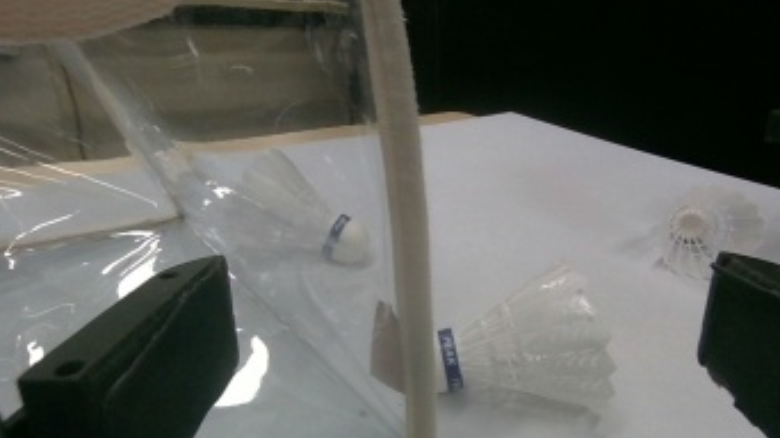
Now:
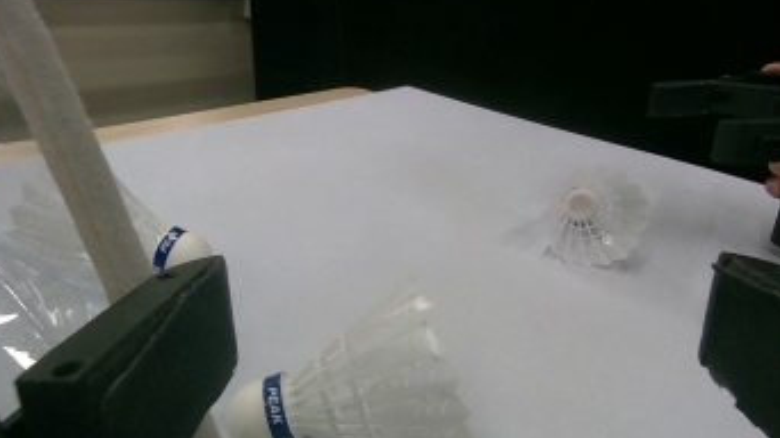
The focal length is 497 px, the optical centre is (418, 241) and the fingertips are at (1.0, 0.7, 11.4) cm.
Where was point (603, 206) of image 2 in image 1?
[714, 225]
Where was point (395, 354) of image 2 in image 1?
[554, 315]
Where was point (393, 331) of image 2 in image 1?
[551, 297]
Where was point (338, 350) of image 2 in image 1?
[501, 311]
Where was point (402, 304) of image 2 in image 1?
[558, 277]
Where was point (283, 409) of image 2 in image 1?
[456, 354]
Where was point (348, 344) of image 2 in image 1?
[510, 306]
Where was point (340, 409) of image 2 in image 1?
[502, 358]
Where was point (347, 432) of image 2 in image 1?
[505, 379]
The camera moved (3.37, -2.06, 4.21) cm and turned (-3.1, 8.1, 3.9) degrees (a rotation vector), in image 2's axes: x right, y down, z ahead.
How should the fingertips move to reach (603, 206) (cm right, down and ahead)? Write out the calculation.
Same point in image 1: (714, 225)
Lens distortion: small
Without the rotation = (714, 225) rotated by (3.1, -8.1, -3.9) degrees = (624, 183)
Parallax in y = 183 - 206 = -23 px
Pixels from centre = 183 - 241 = -58 px
Depth = (focal length · move down - pixels from centre · move ahead) / parallax = (497 · (-2.06) - (-58) · 4.21) / (-23) = (-1023.82 - (-244.18)) / (-23) = -779.64 / (-23) = 33.9 cm
Right of the camera = (x - centre x) · depth / focal length = (603 - 418) · 33.9 / 497 = 12.6 cm
Down from the camera = (y - centre y) · depth / focal length = (206 - 241) · 33.9 / 497 = -2.4 cm
From the fingertips = (right, down, depth) - fingertips = (12.6, -2.4, 33.9) - (1.0, 0.7, 11.4) = (11.6, -3.1, 22.5) cm
Between the fingers? no
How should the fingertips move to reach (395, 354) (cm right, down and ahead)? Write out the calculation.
Same point in image 1: (554, 315)
Lens distortion: small
Without the rotation = (554, 315) rotated by (3.1, -8.1, -3.9) degrees = (484, 279)
Parallax in x = 484 - 395 = 89 px
Pixels from centre = 484 - 418 = 66 px
Depth = (focal length · move right - pixels from centre · move ahead) / parallax = (497 · 3.37 - 66 · 4.21) / 89 = (1674.89 - 277.86) / 89 = 1397.03 / 89 = 15.7 cm
Right of the camera = (x - centre x) · depth / focal length = (395 - 418) · 15.7 / 497 = -0.7 cm
Down from the camera = (y - centre y) · depth / focal length = (354 - 241) · 15.7 / 497 = 3.6 cm
From the fingertips = (right, down, depth) - fingertips = (-0.7, 3.6, 15.7) - (1.0, 0.7, 11.4) = (-1.7, 2.9, 4.3) cm
Between the fingers? no
